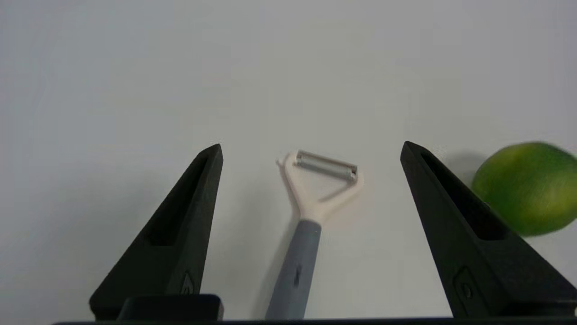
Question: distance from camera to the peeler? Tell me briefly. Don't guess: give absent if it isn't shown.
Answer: Estimated at 0.226 metres.

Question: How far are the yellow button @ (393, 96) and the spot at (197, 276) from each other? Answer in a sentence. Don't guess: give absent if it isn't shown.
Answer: absent

